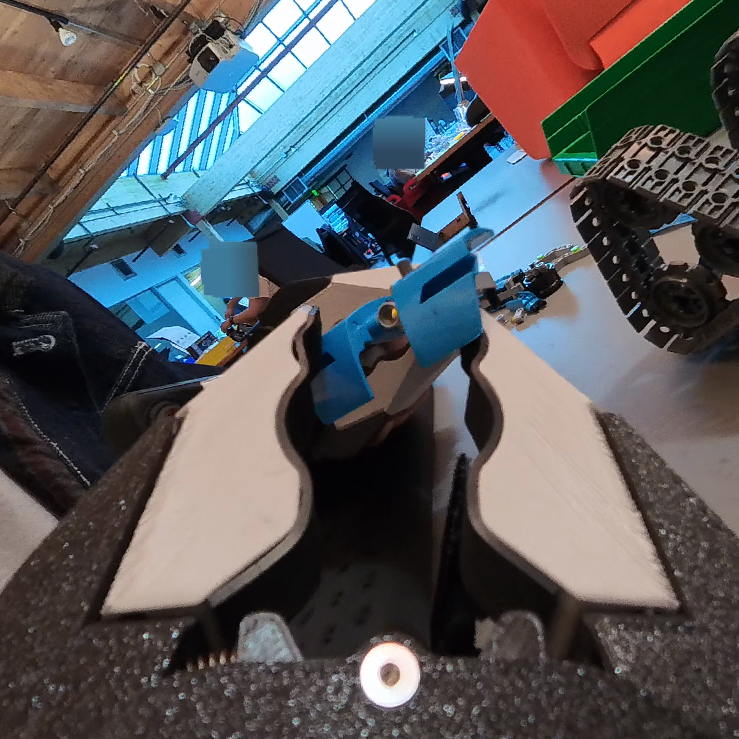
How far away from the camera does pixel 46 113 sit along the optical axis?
15.630ft

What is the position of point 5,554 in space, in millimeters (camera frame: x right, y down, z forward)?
(-197, 101, 287)

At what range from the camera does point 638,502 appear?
0.073 metres

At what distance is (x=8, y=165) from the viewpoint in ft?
16.594

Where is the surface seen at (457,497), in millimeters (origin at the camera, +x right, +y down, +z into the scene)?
(56, 77, 296)

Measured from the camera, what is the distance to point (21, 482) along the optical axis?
0.321 metres

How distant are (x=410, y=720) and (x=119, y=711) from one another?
2.9 centimetres

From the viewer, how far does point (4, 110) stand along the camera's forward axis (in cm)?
434.8

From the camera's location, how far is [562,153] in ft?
2.186

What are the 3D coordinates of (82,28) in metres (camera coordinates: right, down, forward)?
(-2.313, -2.801, 4.141)

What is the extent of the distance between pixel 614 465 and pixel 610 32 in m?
0.772

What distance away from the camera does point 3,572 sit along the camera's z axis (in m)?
0.282

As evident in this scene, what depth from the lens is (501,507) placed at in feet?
0.242

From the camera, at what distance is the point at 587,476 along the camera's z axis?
7.8cm
